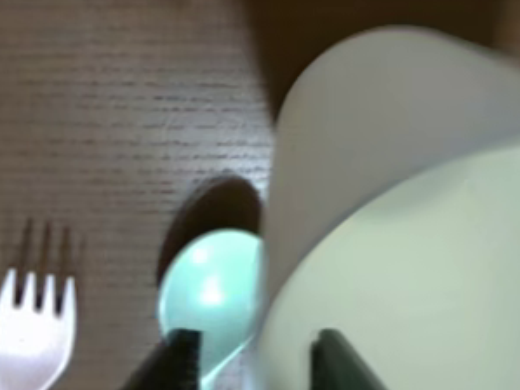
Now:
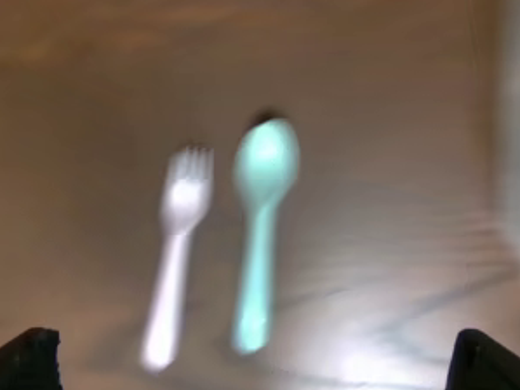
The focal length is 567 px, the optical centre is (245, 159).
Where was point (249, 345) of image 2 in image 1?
out of view
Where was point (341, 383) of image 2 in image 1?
out of view
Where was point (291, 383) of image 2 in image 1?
out of view
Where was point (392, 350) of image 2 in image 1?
out of view
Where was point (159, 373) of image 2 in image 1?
out of view
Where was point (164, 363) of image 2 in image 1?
out of view
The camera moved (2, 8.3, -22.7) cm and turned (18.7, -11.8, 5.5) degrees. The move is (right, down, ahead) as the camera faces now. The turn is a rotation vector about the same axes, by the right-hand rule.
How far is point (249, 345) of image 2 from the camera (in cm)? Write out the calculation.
Same point in image 1: out of view, so can't triangulate
Estimated depth ≈ 39.5 cm
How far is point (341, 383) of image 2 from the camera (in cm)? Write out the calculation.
Same point in image 1: out of view, so can't triangulate
Estimated depth ≈ 39.5 cm
